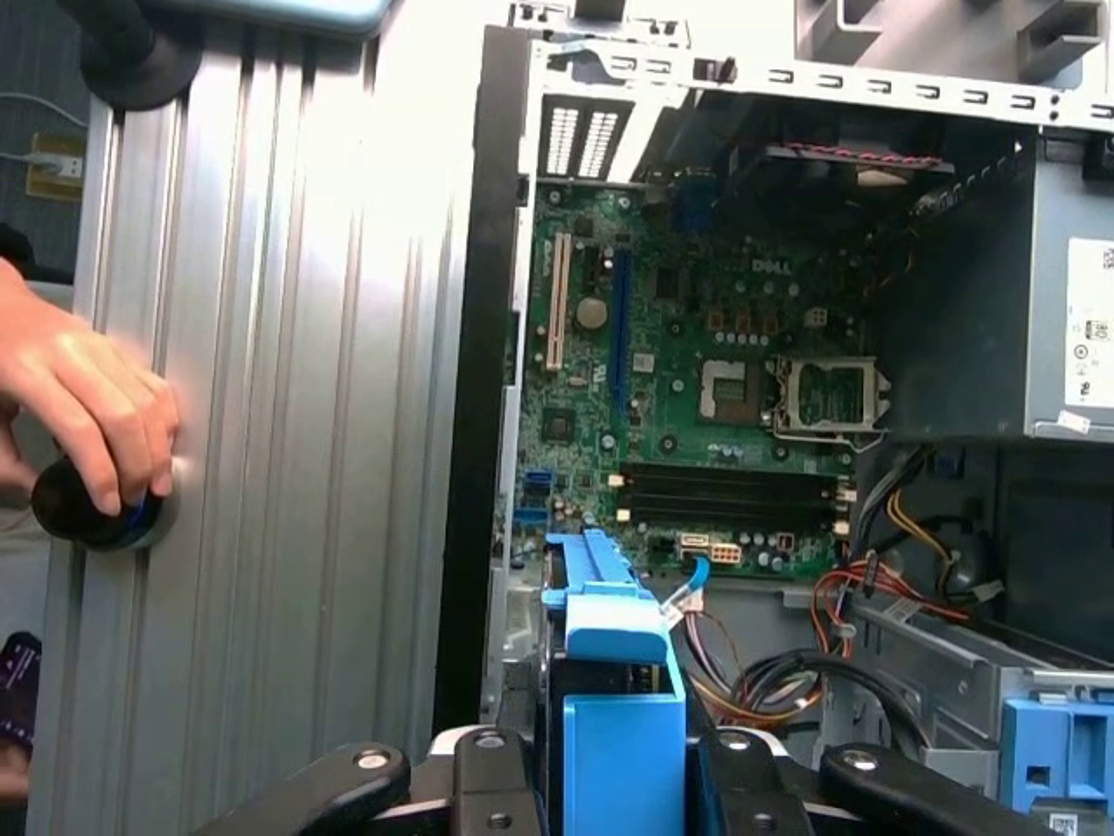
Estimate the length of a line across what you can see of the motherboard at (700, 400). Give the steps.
True size ≈ 21.9 cm
Opposite edges: (688, 562), (714, 223)
Size in the image = √((714 − 688)² + (562 − 223)²) = 340 px
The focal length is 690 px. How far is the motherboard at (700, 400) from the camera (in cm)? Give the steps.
Depth = focal length × true size ÷ size in the image = 690 × 21.9 ÷ 340 = 44.4 cm
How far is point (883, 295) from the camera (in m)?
0.441
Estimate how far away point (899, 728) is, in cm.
35.9
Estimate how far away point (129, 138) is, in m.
0.448
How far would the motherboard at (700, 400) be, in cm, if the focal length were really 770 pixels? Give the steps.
Depth = focal length × true size ÷ size in the image = 770 × 21.9 ÷ 340 = 49.6 cm
